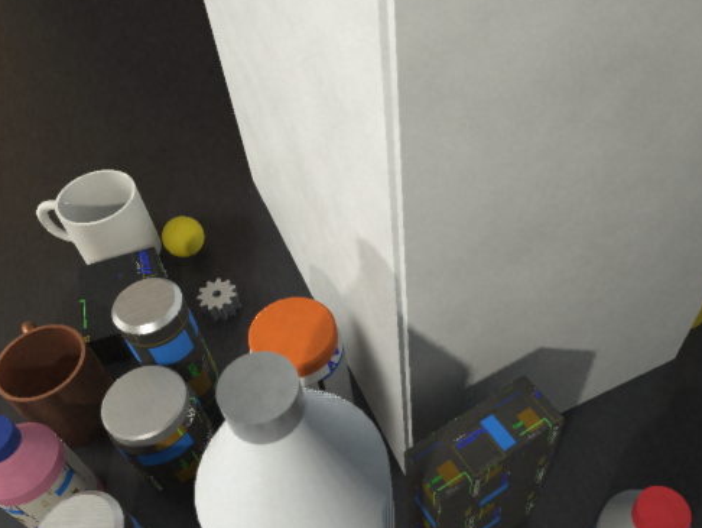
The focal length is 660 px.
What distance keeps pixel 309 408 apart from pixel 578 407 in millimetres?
372

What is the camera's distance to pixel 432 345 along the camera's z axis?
385 mm

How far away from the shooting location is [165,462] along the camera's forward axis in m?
0.496

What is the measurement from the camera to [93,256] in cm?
67.3

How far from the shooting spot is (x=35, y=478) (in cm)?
46.0

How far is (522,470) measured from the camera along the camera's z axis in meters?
0.403

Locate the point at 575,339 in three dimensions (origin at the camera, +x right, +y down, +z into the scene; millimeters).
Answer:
(160, 54, 461)

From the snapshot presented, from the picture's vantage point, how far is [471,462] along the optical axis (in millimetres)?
367

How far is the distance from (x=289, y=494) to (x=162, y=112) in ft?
2.409

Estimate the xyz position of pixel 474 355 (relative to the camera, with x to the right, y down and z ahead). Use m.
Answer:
(0.079, 0.058, 0.415)

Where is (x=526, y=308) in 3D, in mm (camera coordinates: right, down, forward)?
(108, 28, 401)

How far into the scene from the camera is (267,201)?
2.370ft

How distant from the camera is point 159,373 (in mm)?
503

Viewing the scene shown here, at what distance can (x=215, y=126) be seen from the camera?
0.857 m

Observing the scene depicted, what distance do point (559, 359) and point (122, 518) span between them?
31.1 cm

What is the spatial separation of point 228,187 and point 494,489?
0.501m
